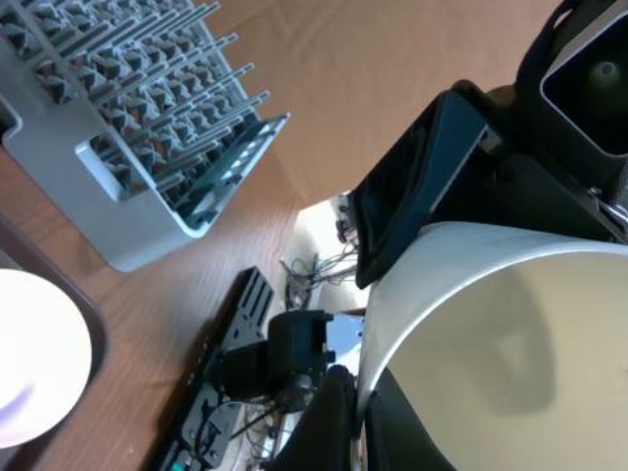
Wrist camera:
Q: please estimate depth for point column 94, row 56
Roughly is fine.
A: Roughly 0.52 meters.
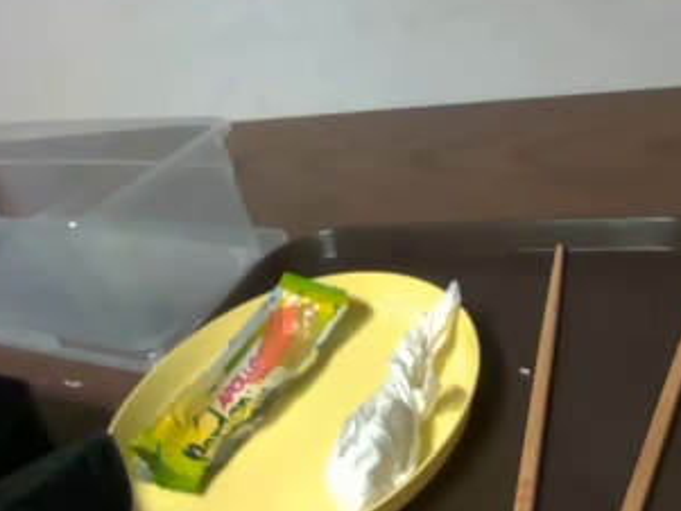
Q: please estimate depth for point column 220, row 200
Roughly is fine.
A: Roughly 0.48 meters.
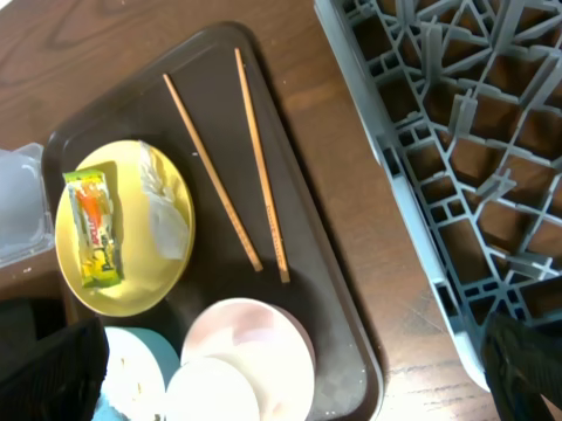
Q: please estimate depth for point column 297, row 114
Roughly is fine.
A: Roughly 0.36 meters.
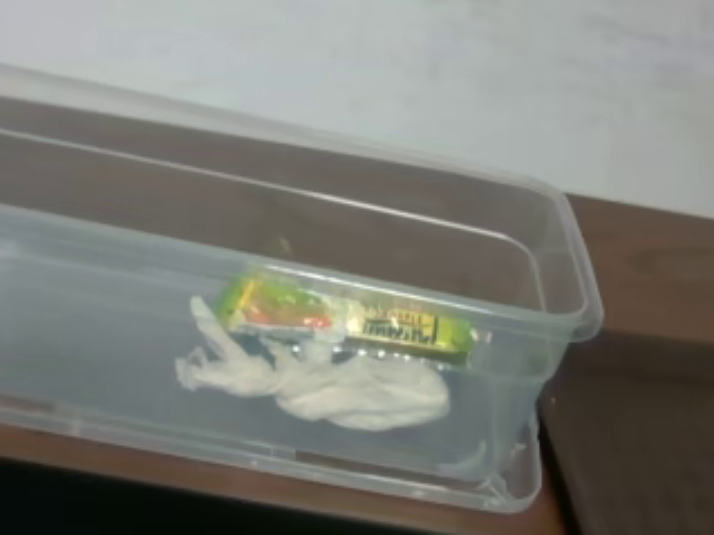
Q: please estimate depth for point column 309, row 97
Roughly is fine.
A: Roughly 0.58 meters.
